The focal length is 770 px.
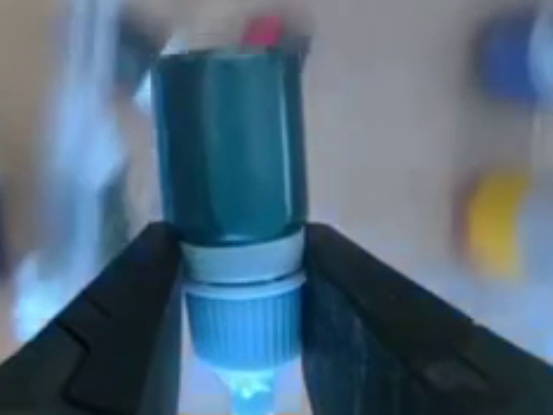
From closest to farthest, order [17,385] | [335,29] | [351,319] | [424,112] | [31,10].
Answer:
[17,385]
[351,319]
[31,10]
[335,29]
[424,112]

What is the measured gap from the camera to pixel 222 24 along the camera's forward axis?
0.734 ft

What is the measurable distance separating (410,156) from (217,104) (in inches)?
7.05

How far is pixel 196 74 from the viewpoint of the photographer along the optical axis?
0.297ft

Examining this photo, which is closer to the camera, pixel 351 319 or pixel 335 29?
pixel 351 319

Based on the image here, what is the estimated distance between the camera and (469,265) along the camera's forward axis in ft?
0.914

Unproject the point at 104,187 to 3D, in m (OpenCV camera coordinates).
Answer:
(-0.048, -0.006, 0.209)

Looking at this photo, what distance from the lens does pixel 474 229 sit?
0.267 metres

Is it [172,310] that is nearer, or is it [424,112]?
[172,310]

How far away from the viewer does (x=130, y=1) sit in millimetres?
208

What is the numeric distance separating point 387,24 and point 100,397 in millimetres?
213

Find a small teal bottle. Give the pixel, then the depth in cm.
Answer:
[227, 152], 9.2 cm

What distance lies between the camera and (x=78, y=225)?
20.6 cm

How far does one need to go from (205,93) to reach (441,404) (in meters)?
0.043

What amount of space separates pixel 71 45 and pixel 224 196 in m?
0.127

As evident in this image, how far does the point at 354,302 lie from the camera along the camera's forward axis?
83mm

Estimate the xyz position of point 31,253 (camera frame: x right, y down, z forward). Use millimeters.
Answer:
(-66, 13, 200)

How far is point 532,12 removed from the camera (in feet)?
0.882
